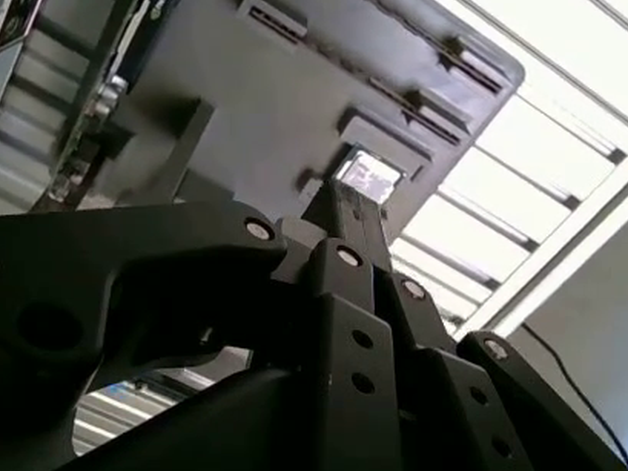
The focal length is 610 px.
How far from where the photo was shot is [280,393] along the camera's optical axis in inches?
3.27

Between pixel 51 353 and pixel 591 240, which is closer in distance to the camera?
pixel 51 353

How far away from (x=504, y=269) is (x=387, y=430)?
14.60 inches

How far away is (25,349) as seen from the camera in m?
0.07

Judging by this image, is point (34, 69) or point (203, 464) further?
point (34, 69)

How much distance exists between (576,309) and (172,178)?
52.72 inches

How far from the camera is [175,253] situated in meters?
0.09

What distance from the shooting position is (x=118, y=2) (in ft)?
1.09

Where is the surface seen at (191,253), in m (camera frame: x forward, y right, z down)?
(0.096, -0.019, 0.003)

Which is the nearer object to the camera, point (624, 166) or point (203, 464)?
point (203, 464)

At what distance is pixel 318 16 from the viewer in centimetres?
32.9

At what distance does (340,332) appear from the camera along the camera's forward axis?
90 millimetres

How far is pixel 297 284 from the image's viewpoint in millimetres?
112

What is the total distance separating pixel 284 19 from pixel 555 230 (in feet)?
0.75

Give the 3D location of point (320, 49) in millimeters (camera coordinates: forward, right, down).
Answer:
(338, 3, -104)

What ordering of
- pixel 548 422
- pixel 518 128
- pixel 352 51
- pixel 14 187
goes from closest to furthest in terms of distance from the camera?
pixel 548 422, pixel 352 51, pixel 518 128, pixel 14 187

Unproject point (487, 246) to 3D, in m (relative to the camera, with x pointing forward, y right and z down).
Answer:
(0.415, 0.119, 0.007)

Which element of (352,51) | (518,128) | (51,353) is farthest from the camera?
(518,128)

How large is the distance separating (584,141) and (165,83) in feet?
0.84

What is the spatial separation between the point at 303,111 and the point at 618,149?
19.8cm

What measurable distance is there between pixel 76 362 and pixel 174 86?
0.31 m

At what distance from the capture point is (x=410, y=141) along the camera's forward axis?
36.5 centimetres

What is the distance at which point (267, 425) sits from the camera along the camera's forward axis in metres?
0.08
